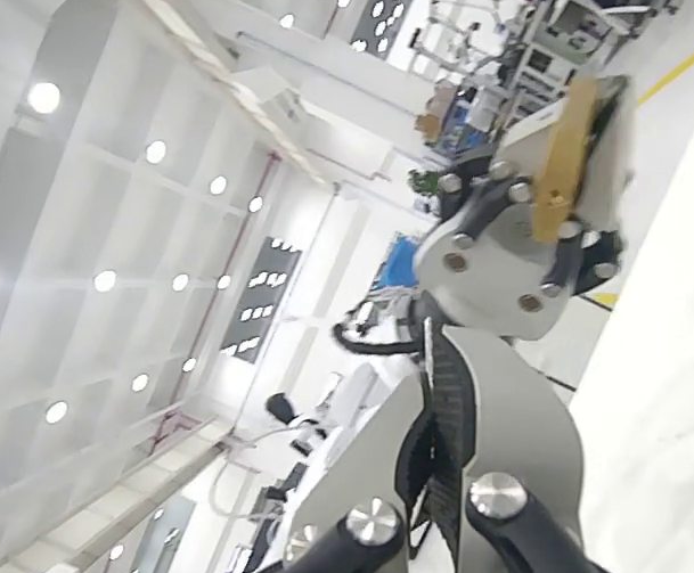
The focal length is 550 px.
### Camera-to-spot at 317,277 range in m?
The spot at 317,277 sits about 6.28 meters away.

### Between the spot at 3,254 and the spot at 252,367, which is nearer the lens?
The spot at 3,254 is closer to the camera.

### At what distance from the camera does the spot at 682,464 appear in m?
Around 0.34 meters.

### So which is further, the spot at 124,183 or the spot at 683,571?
It would be the spot at 124,183.

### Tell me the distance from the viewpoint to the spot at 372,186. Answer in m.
Around 6.29 meters.

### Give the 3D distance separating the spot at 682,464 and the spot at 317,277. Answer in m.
Close to 5.96 meters.

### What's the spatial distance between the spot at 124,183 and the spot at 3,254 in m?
The distance is about 1.09 meters.

